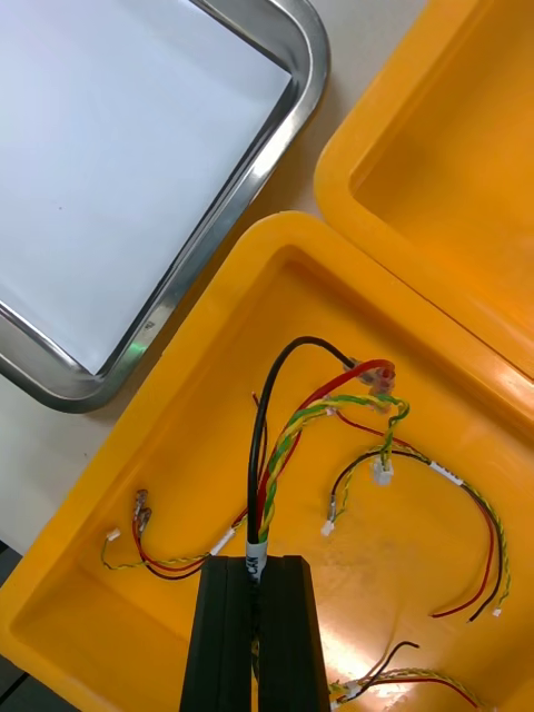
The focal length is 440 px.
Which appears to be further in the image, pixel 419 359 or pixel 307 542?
pixel 307 542

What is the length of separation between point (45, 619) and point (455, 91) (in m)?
0.395

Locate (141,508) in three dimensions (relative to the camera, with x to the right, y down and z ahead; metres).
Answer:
(-0.079, 0.105, 0.299)

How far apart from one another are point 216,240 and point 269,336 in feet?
0.223

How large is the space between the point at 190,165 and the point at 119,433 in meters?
0.157

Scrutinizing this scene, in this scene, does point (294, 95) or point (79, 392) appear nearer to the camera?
point (294, 95)

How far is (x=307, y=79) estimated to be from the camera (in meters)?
0.214

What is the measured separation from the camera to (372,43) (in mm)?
237

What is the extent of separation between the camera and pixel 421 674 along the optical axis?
12.01 inches

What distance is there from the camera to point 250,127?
24.8 centimetres

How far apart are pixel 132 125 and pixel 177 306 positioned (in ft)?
0.364

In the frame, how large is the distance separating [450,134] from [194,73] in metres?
0.147

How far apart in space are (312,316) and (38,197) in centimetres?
18.3

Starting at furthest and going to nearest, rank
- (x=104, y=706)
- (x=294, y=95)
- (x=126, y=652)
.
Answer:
(x=126, y=652) > (x=104, y=706) > (x=294, y=95)

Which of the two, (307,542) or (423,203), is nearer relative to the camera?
(423,203)

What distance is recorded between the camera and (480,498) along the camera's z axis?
275 millimetres

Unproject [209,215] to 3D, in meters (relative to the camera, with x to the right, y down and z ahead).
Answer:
(-0.028, -0.083, 0.258)

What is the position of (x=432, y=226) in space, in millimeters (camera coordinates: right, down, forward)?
(100, -74, 250)

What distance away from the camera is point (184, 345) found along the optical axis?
210mm

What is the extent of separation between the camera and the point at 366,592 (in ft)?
0.974

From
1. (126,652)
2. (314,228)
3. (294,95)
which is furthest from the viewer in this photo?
(126,652)

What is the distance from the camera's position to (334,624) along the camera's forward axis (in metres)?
0.304

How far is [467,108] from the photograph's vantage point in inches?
9.30
